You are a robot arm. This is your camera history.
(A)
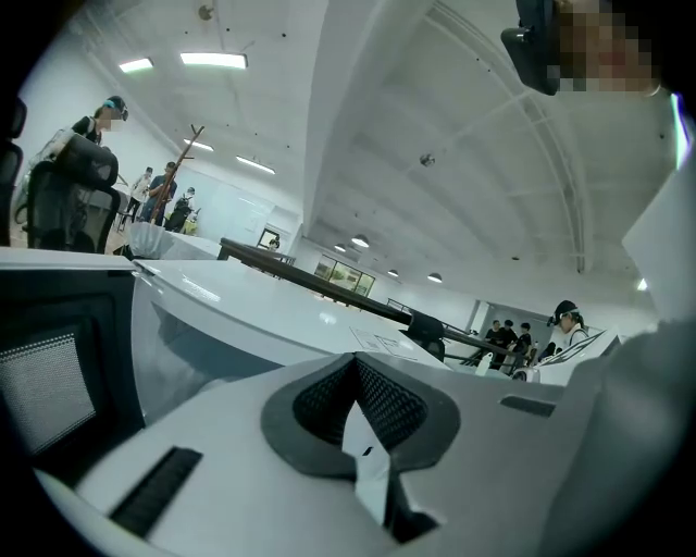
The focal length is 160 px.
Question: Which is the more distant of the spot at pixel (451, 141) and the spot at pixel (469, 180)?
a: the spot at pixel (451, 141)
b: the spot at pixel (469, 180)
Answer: b

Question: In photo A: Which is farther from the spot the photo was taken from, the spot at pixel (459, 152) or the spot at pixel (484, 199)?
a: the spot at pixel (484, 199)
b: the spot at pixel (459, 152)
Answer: a

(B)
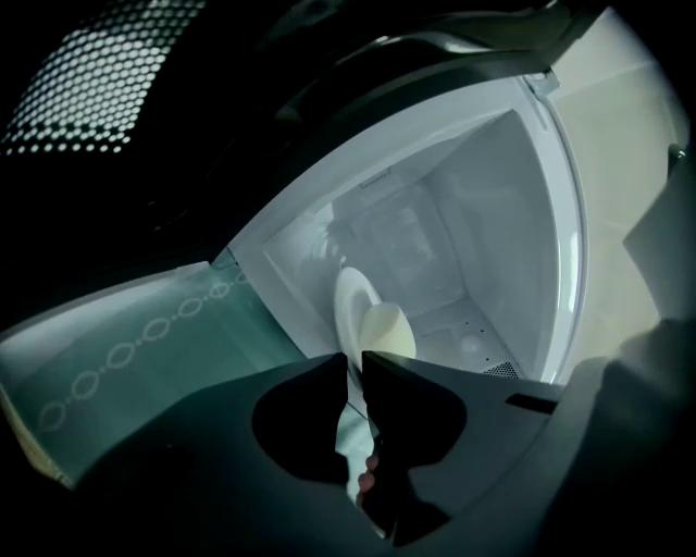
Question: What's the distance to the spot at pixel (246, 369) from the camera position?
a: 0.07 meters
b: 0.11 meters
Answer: b

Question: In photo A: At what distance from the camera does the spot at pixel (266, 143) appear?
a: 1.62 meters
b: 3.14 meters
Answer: b

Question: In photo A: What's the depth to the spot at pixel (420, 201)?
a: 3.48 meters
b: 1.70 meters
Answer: a

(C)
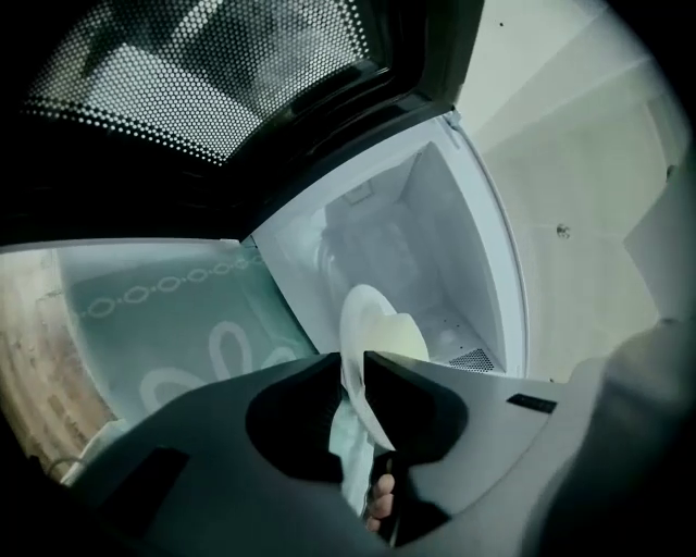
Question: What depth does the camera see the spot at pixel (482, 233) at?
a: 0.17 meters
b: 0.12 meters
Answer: b

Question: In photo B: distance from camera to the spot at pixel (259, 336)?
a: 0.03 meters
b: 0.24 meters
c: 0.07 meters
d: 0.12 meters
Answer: d

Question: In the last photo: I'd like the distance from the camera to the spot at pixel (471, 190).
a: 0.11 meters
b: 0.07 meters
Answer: a

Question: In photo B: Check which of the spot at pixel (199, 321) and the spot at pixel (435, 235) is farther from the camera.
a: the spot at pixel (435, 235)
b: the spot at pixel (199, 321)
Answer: a

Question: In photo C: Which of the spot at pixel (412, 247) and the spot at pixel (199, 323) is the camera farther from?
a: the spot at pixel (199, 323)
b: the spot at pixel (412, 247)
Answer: b

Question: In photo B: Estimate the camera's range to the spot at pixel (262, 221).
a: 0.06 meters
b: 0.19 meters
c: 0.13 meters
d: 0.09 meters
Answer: d

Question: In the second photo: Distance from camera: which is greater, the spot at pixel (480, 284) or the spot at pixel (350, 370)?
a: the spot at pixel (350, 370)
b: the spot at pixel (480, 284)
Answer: b

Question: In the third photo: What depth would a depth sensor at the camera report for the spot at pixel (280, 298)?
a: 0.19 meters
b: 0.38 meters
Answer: a

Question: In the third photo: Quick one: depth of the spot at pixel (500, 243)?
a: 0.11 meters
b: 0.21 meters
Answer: a

